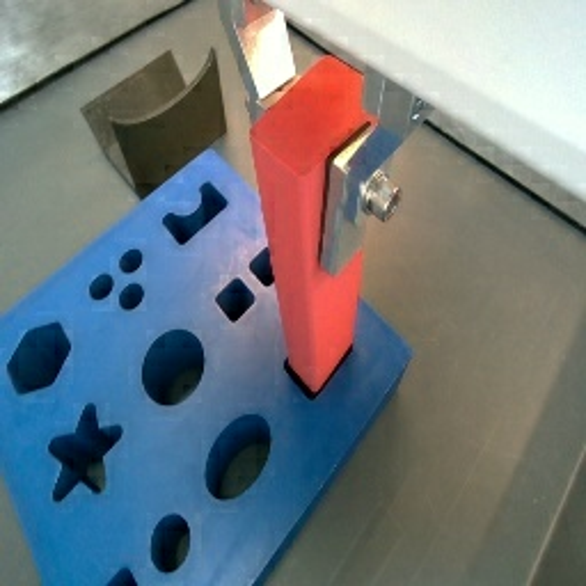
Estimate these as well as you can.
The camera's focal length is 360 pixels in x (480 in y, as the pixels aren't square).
Checking: how far is point (x=193, y=198) from my camera right now?
30.9 cm
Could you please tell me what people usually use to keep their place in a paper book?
A bookmark
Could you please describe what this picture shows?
A metal gripper holds a red block upright at an opening in a blue board with variously shaped holes, on a grey surface with a dark curved piece nearby.
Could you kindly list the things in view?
Gripper, red block, blue board with holes, dark curved piece, grey surface
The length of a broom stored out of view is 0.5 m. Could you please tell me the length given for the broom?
The broom's length is given as 0.5 m.
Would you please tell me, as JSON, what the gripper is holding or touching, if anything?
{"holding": "red block"}
